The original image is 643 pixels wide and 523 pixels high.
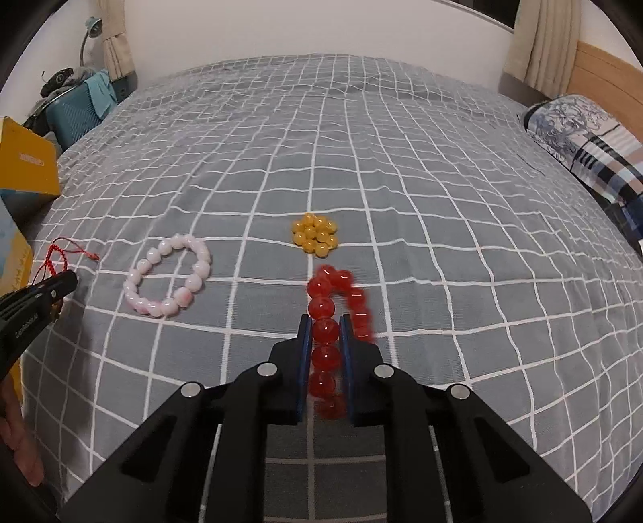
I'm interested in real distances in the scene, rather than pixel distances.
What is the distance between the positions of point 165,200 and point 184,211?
0.044 meters

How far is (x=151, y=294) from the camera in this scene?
0.143 m

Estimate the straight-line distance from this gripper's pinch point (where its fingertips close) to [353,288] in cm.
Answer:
3.4

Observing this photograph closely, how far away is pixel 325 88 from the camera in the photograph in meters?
0.559

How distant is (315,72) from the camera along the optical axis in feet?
2.022

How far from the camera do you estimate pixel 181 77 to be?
25.99 inches

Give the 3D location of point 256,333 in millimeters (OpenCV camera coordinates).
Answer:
(-42, 41, 136)

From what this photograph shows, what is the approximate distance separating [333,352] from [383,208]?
13.9 centimetres

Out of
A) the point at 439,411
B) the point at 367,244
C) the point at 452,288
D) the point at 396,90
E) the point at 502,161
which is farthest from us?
the point at 396,90

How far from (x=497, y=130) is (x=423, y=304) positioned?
66.6 centimetres

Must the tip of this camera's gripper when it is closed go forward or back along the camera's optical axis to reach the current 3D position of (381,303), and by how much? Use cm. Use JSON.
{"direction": "forward", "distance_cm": 2.4}

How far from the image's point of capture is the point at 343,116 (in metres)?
0.419

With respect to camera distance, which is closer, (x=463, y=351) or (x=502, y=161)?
(x=463, y=351)

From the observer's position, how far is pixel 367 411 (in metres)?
0.064

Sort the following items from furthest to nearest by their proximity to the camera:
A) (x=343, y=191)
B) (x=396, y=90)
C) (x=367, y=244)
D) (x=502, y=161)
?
(x=396, y=90) > (x=502, y=161) > (x=343, y=191) > (x=367, y=244)

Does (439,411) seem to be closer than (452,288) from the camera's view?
Yes

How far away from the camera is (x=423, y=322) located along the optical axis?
5.72 inches

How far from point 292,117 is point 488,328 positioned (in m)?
0.441

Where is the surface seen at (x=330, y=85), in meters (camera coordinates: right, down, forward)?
(0.006, -0.494, 0.568)

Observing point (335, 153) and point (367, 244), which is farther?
point (335, 153)

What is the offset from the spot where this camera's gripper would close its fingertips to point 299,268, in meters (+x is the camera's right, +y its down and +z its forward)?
(-0.021, -0.032, 0.040)

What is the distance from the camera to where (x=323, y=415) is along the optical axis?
0.111 m

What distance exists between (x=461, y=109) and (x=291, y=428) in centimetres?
82.1

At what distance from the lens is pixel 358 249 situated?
0.596 feet

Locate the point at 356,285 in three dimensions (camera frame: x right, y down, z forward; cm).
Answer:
(1.8, 1.5, 16.2)

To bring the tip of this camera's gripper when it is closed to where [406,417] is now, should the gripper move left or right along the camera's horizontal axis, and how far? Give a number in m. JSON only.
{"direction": "right", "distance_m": 0.020}

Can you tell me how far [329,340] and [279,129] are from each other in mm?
351
